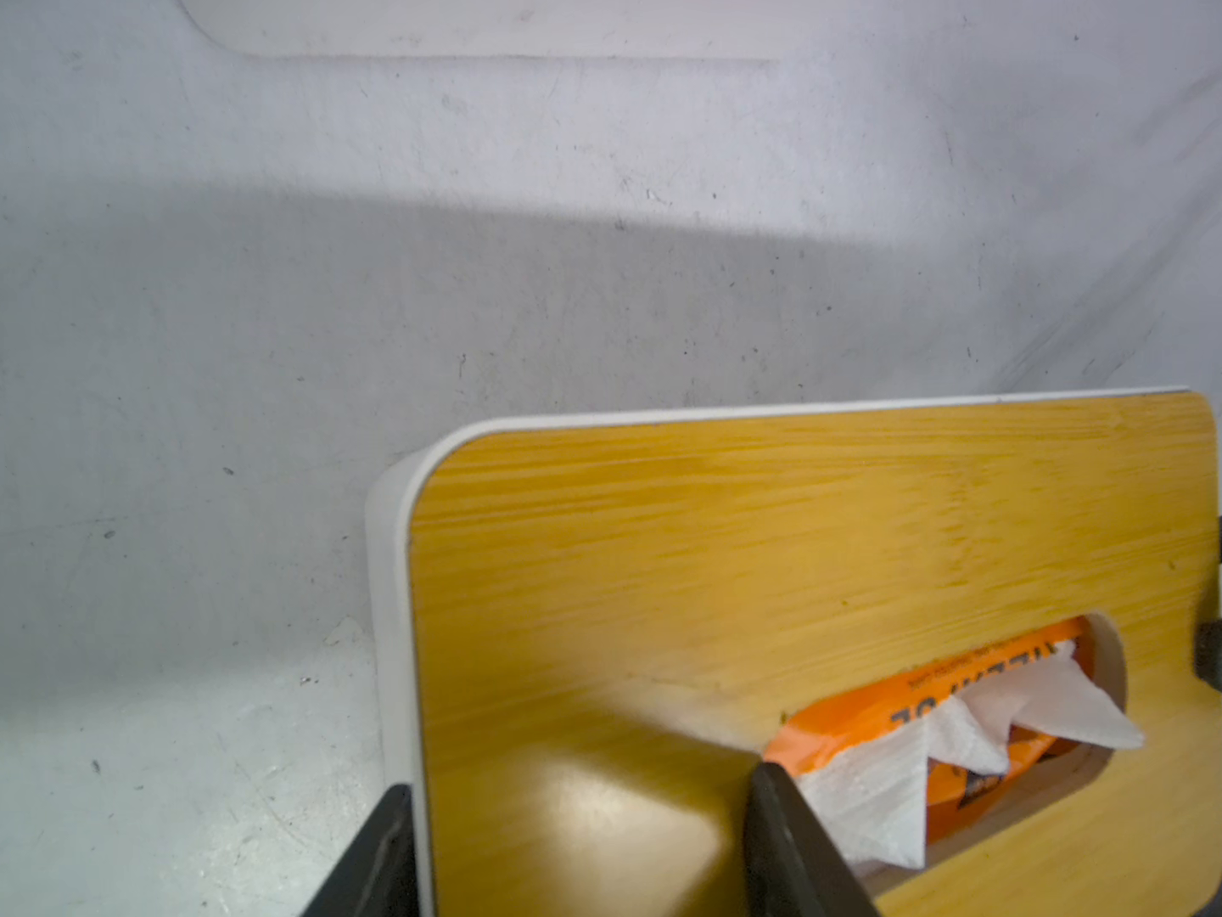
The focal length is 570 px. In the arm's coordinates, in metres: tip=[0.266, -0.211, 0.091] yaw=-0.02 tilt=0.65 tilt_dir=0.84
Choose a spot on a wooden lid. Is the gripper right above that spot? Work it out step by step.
Wooden lid: pixel (764, 543)
Where the gripper would land: (549, 804)
Offset right in the image ~ 0.027 m
Offset up in the image ~ 0.042 m
Image right, in the arm's axes = (cos(yaw), sin(yaw)) = (cos(-0.02), sin(-0.02)) = (1.000, -0.020)
Image up, in the arm's axes = (-sin(yaw), cos(yaw)) = (0.020, 1.000)
Move = offset right * image right + offset up * image up = 0.027 * (1.000, -0.020) + 0.042 * (0.020, 1.000) = (0.028, 0.041) m
New position = tip + move = (0.266, -0.211) + (0.028, 0.041) = (0.294, -0.170) m
Distance to move = sqrt(0.028**2 + 0.041**2) = 0.050 m
Lined up (within 0.02 m)? 0.050 >= 0.02, so no
